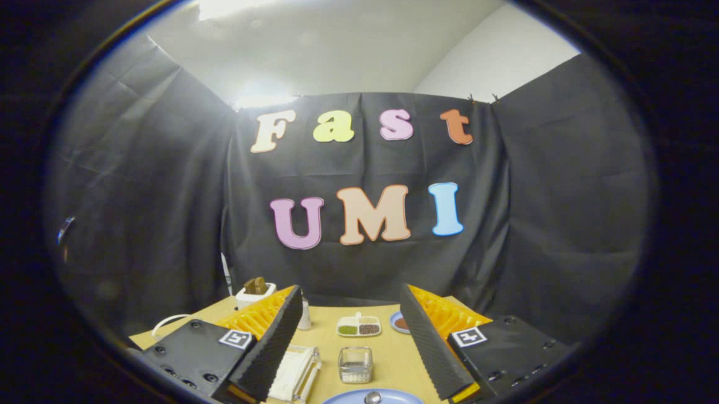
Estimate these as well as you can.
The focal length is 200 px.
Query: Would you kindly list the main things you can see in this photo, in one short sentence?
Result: I can see colourful letters on black cloth, a wooden table, a toaster, a clear container, a divided white dish, a blue plate and two gripper fingers.
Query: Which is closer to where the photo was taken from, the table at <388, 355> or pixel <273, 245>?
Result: The table at <388, 355>
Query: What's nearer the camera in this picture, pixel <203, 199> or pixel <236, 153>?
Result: Pixel <203, 199>
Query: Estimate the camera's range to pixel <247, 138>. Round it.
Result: 1.09m
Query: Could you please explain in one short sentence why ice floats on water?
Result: Ice floats because water expands as it freezes, making ice less dense than liquid water.
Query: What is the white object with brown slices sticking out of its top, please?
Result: A toaster with bread
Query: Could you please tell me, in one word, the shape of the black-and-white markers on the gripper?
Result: Square
